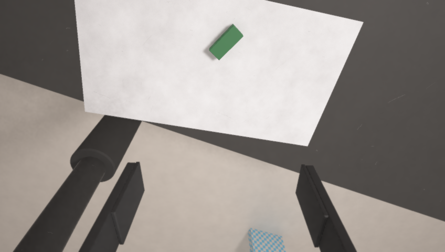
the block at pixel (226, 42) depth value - 0.39 m
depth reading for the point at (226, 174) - 1.68 m
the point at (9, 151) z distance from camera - 1.55 m
